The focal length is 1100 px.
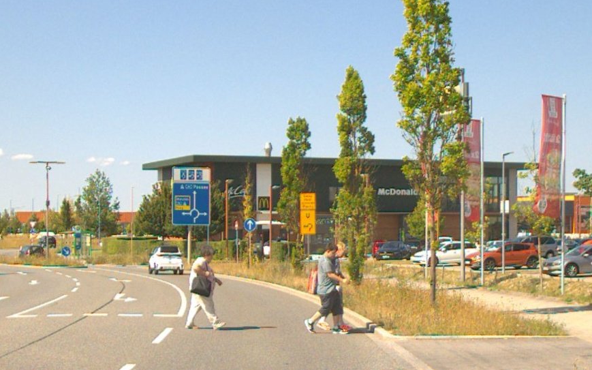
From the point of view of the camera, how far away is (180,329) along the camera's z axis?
1934 cm

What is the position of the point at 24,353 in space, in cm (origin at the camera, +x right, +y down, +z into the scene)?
(-375, 221, 1495)

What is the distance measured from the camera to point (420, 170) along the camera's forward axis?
22.8 metres

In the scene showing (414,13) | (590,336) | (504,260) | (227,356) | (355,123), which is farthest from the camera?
(504,260)

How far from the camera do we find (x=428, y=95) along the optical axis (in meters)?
22.7

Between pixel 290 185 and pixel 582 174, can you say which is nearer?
pixel 582 174

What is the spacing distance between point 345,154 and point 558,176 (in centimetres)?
861

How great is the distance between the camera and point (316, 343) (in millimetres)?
17338

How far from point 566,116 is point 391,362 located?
83.9ft

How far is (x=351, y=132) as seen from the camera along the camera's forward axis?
34.4 metres

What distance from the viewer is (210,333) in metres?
18.8

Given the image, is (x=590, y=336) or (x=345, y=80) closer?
(x=590, y=336)

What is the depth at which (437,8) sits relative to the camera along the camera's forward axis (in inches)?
891

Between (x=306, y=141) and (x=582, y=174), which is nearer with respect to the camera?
(x=582, y=174)

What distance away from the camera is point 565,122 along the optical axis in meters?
38.5

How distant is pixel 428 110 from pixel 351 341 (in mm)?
6267

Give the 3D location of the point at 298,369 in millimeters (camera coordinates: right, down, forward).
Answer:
(27, 2191, 13623)

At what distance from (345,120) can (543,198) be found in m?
8.13

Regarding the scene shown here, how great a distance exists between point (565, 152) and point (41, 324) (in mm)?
22991

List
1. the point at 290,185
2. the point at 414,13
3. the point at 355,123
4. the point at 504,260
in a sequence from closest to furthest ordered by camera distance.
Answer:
the point at 414,13 < the point at 355,123 < the point at 290,185 < the point at 504,260

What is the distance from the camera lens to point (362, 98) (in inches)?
1333

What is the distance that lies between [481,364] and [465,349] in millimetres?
1933

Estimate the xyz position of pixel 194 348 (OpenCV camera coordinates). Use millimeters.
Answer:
(-1507, 2306, 16171)
